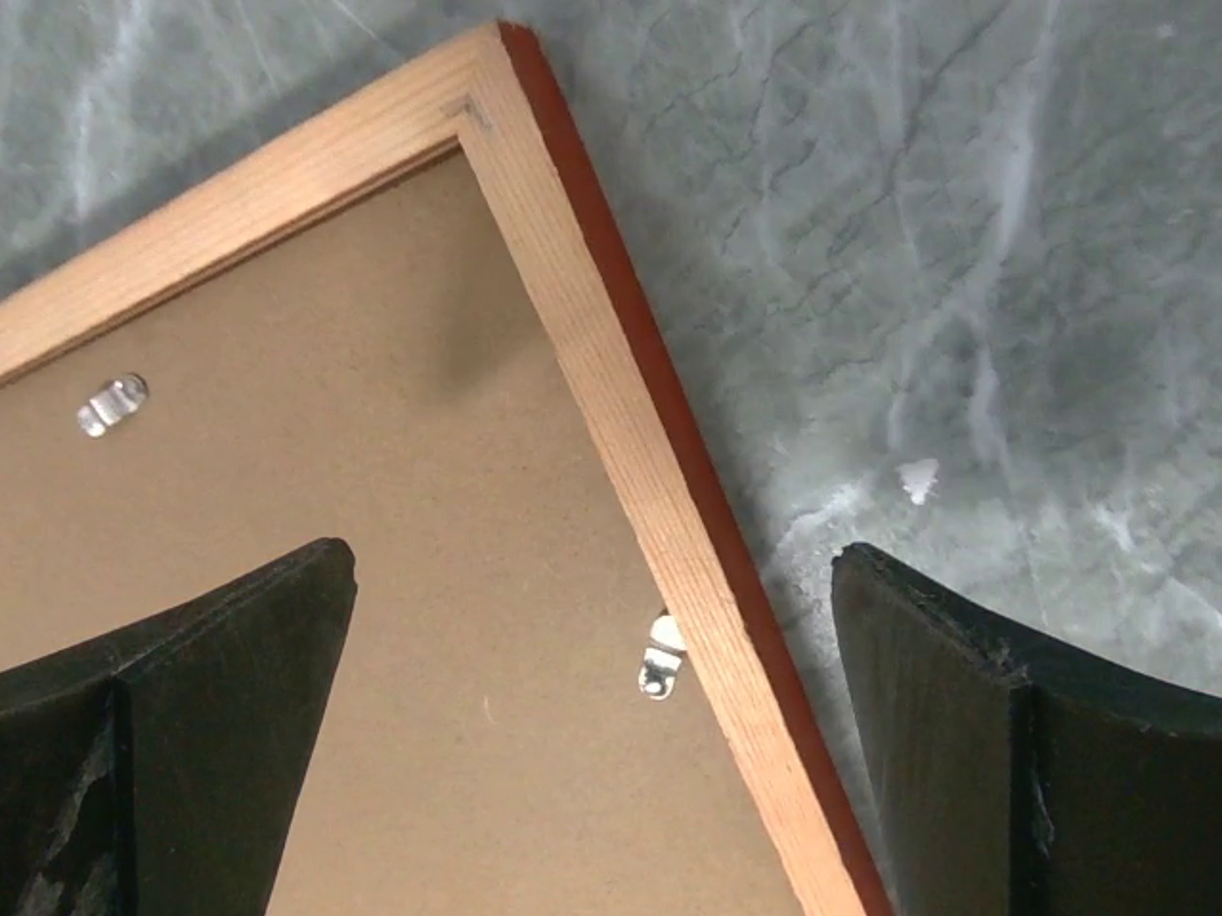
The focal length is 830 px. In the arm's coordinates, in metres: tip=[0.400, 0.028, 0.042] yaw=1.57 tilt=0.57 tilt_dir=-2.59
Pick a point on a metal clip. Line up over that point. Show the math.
Metal clip: pixel (666, 649)
Where the gripper would land: (621, 519)
Error right in the image ≈ 0.006 m
Error up in the image ≈ -0.037 m
Image right, in the arm's axes = (cos(yaw), sin(yaw)) = (cos(1.57), sin(1.57)) = (0.001, 1.000)
Image up, in the arm's axes = (-sin(yaw), cos(yaw)) = (-1.000, 0.001)
Move = error right * image right + error up * image up = 0.006 * (0.001, 1.000) + (-0.037) * (-1.000, 0.001) = (0.037, 0.006) m
New position = tip + move = (0.400, 0.028) + (0.037, 0.006) = (0.437, 0.034) m
Length of the move = sqrt(0.037^2 + 0.006^2) = 0.037 m
Already lined up (within 0.02 m)? 0.037 >= 0.02, so no
